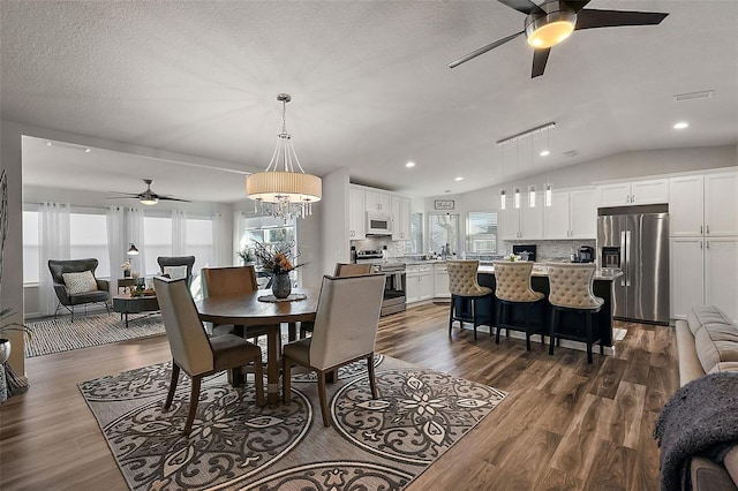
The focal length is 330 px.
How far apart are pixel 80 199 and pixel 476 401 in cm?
771

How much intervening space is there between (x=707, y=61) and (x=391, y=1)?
2947 mm

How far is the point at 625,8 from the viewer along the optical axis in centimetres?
231

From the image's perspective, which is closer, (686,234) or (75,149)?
(75,149)

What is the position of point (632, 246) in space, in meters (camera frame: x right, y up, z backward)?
(4.08, -0.01, -5.15)

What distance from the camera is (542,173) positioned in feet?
21.7

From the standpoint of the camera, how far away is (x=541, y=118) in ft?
13.4

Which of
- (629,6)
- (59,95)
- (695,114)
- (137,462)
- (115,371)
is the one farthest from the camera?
(695,114)

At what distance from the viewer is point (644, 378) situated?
2990 mm

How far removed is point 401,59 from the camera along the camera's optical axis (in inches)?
104

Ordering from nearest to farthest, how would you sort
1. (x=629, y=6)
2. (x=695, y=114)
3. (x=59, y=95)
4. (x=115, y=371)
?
1. (x=629, y=6)
2. (x=59, y=95)
3. (x=115, y=371)
4. (x=695, y=114)

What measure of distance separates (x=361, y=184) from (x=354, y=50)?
4.02m

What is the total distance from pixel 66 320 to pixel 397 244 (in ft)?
19.7

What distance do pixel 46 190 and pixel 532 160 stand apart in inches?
345

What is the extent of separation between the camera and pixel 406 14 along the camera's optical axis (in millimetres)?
2188

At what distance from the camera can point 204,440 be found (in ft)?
6.81

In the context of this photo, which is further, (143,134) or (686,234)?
(686,234)

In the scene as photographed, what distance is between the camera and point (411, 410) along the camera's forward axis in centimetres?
245

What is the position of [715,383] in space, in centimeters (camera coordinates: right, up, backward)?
(111, -44, -107)

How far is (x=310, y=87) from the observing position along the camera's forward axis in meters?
2.92

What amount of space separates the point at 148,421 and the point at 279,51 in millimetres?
2785

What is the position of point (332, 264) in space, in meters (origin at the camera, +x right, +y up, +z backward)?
(-0.60, -0.31, -5.50)
